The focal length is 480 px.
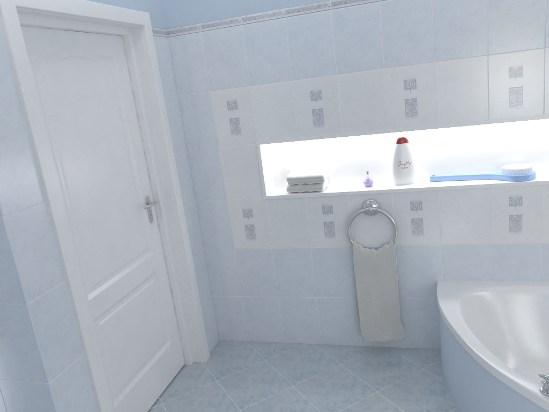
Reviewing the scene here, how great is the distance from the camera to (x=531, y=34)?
7.54 feet

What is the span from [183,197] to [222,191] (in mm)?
251

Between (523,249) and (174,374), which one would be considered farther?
(174,374)

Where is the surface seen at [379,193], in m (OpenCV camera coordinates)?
(0.60, -0.07, 2.71)

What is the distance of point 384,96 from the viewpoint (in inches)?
101

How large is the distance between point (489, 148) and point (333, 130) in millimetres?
875

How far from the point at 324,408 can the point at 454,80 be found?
1829 mm

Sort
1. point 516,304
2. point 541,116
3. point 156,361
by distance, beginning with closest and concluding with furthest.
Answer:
point 541,116
point 516,304
point 156,361

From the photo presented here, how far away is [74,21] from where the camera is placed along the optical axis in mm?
2142

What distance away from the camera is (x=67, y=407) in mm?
1900

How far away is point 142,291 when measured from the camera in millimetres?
2638

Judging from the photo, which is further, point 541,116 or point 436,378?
point 436,378

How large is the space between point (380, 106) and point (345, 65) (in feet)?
0.97

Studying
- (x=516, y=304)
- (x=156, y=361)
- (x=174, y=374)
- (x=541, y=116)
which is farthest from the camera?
(x=174, y=374)

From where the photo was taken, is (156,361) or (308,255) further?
(308,255)

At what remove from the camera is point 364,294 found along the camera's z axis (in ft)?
9.25

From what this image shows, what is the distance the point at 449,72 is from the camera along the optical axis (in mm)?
2443

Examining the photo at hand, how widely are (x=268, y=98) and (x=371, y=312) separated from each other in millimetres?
1399

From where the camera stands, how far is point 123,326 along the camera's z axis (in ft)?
8.06

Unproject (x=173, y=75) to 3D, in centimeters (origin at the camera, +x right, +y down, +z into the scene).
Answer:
(-60, -78, 285)

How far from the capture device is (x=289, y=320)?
122 inches

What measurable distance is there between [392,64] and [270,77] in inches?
26.5

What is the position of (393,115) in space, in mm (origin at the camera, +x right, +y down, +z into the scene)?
(646, -489, 2575)
